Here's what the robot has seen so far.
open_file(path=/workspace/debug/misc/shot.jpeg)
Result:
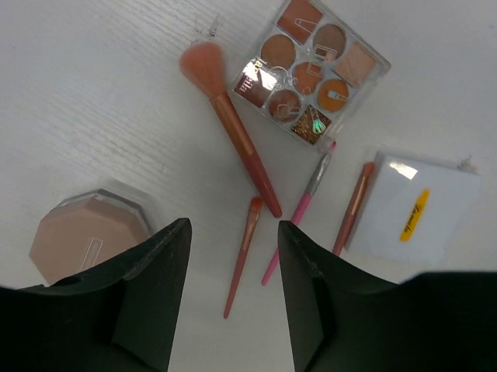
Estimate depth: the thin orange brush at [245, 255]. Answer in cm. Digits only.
21.8

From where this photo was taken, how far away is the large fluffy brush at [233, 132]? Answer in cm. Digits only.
17.9

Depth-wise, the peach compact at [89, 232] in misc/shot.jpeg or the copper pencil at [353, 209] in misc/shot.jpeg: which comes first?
peach compact

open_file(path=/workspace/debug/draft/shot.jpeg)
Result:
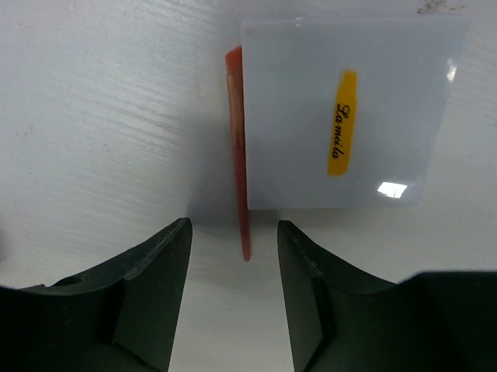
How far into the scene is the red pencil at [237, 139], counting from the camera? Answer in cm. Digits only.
12.7

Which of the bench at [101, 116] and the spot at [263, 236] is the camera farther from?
spot at [263, 236]

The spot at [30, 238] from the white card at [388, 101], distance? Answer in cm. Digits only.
18.4

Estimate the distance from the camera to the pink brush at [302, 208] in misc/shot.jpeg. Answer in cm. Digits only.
20.8

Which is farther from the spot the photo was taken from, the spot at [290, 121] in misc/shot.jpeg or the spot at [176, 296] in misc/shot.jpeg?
spot at [290, 121] in misc/shot.jpeg

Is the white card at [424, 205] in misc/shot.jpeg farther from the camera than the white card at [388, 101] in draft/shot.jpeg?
yep

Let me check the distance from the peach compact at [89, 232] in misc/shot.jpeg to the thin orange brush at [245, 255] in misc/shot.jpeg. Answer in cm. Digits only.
10.3

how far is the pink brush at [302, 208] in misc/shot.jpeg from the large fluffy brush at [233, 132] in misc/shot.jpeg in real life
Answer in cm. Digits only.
7.1

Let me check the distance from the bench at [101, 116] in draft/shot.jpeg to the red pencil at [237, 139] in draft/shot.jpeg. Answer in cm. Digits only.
5.8

